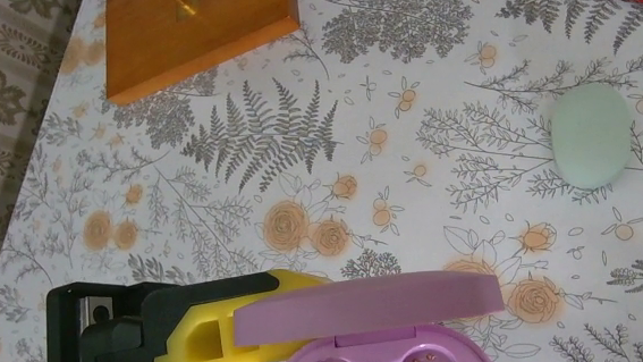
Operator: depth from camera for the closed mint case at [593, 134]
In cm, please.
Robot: 24.9
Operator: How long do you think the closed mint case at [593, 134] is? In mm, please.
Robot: 61
